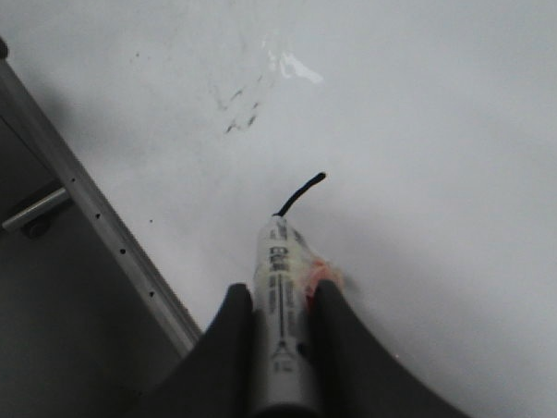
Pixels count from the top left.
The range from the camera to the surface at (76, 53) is 281 millimetres.
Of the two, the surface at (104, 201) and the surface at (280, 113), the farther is the surface at (104, 201).
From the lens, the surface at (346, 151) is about 181 millimetres away.
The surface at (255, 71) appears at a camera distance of 204 millimetres.
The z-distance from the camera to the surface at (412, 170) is 167 millimetres.
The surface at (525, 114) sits 145 millimetres from the camera.
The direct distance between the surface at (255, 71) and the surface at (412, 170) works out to 85 millimetres.
